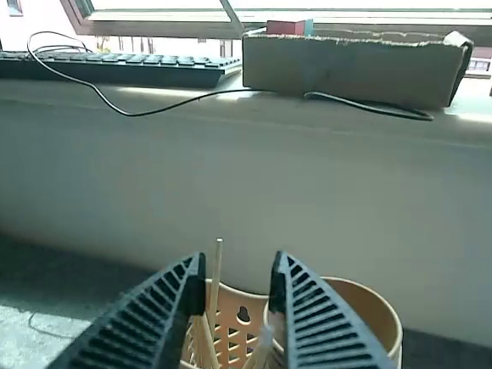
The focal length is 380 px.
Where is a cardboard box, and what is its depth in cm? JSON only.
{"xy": [411, 70], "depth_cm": 29.5}
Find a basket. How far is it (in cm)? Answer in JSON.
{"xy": [240, 309], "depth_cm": 29.7}
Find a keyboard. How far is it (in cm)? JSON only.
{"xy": [146, 70], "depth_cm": 39.0}
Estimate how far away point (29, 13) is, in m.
0.734
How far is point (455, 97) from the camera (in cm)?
34.7
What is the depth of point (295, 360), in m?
0.081
